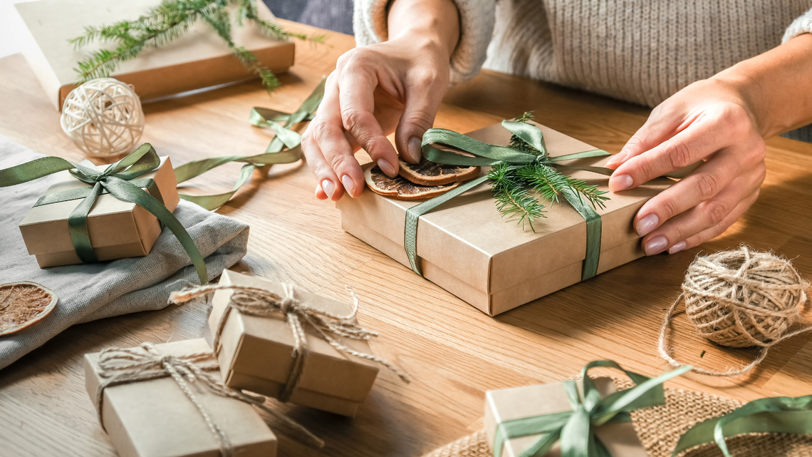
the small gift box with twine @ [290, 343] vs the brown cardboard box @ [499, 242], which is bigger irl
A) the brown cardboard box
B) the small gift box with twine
A
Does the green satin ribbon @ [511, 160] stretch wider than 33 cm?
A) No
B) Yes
A
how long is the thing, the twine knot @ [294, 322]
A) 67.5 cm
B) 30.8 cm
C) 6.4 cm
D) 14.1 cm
D
